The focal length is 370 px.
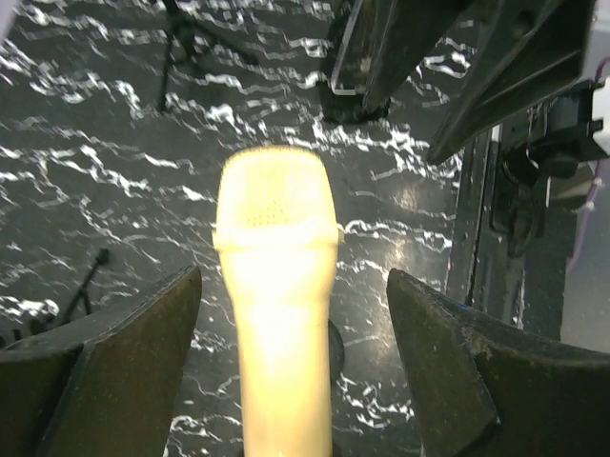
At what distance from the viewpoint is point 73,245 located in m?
0.495

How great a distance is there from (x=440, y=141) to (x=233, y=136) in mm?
382

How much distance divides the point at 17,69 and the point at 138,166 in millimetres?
247

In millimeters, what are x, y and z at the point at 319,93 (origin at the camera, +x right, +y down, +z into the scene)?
(32, -201, 542)

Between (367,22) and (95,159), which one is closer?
(367,22)

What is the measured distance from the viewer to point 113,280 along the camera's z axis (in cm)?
48.6

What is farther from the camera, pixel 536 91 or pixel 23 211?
pixel 23 211

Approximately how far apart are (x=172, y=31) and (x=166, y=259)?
0.288 metres

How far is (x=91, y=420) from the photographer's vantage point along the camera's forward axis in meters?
0.071

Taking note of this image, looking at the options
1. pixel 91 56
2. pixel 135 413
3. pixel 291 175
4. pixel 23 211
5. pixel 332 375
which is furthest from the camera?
pixel 91 56

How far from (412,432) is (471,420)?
0.442 m

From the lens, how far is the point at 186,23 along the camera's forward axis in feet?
1.506

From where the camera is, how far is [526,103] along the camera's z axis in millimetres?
191

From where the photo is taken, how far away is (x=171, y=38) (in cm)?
47.1

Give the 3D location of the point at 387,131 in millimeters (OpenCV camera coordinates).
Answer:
(128, -142, 532)

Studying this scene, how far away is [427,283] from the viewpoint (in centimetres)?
49.0

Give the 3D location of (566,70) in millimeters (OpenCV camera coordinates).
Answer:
(132, -79, 181)

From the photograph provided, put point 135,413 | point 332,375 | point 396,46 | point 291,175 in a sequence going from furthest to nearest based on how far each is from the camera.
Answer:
point 332,375 > point 396,46 > point 291,175 > point 135,413

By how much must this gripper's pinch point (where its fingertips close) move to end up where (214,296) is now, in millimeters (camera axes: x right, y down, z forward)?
(-106, 66, 334)

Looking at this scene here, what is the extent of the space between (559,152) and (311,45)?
36.4 centimetres

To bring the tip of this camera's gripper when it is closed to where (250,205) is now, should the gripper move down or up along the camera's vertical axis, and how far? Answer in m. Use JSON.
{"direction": "up", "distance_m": 0.027}

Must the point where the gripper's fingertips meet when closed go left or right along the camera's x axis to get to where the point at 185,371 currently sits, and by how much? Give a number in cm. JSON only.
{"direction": "left", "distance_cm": 13.9}

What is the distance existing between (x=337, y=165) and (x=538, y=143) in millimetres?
240

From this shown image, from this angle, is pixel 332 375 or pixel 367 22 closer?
pixel 367 22

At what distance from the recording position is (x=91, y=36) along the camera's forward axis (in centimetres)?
55.9

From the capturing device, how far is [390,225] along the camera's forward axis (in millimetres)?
504

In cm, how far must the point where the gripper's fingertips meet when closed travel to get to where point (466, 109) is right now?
11.8
